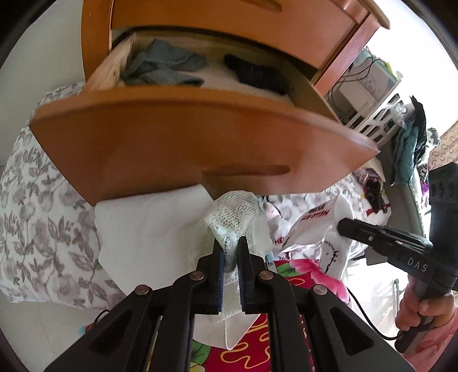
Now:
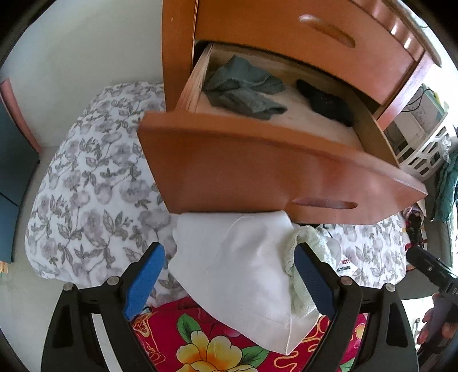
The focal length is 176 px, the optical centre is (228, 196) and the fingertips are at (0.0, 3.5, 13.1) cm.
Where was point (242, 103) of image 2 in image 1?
[154, 82]
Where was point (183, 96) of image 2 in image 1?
[88, 83]
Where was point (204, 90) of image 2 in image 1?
[122, 78]
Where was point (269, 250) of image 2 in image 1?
[182, 229]
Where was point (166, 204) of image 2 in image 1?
[82, 194]
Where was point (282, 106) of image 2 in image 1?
[198, 79]
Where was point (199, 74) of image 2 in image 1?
[112, 62]
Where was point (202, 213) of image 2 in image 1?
[116, 199]
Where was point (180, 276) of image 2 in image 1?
[112, 274]
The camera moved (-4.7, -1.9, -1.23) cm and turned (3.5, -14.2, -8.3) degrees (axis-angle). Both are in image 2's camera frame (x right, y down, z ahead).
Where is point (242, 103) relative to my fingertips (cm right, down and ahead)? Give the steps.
In image 1: (154, 82)
Lens distortion: too large to triangulate
Depth by eye: about 21.2 cm
Right of the camera: about 1.9 cm
Down from the camera: about -12.5 cm
From the fingertips = (right, down, depth) - fingertips = (1.9, -12.5, 21.2) - (0.0, 3.5, 13.1) = (1.9, -16.0, 8.1) cm
Is that point where the fingertips would close? no
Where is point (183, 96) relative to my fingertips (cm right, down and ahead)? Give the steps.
In image 1: (88, 83)
Lens distortion: too large to triangulate
Depth by eye: about 15.0 cm
Right of the camera: about -4.4 cm
Down from the camera: about -10.0 cm
From the fingertips = (right, down, depth) - fingertips = (-4.4, -10.0, 15.0) - (0.0, 3.5, 13.1) = (-4.4, -13.5, 1.9) cm
Is that point where the fingertips would close? no
